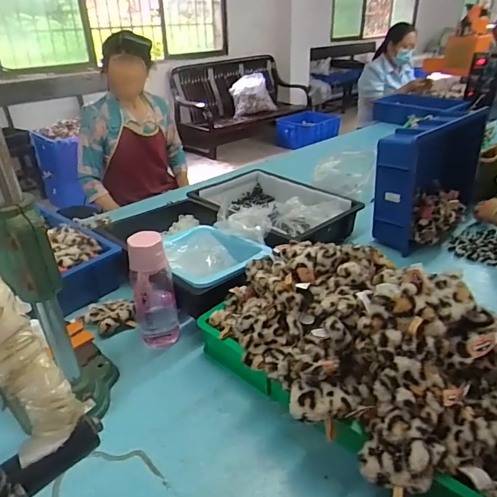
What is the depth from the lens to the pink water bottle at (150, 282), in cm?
77.4
